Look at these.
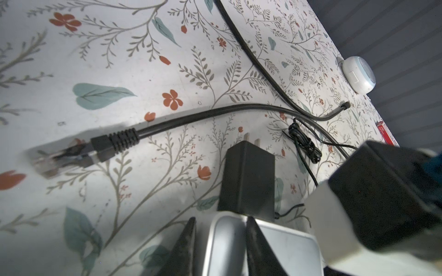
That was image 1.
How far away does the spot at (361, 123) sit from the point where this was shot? 0.367 m.
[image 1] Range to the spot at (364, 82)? 0.400 m.
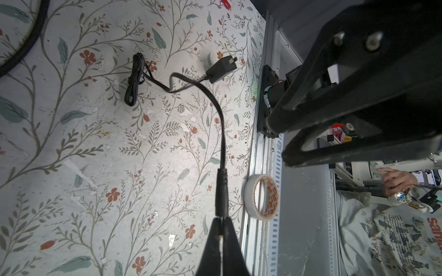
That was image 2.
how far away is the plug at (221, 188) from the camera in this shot 0.095 m.
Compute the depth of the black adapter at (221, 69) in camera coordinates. 0.292 m.
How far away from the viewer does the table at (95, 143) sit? 0.186 m.
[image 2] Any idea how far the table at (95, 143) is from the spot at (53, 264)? 0.116 m.
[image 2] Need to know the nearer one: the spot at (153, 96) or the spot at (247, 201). The spot at (153, 96).
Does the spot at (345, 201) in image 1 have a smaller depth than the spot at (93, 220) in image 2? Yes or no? Yes.
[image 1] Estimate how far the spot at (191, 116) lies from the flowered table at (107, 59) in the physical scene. 0.068 m.
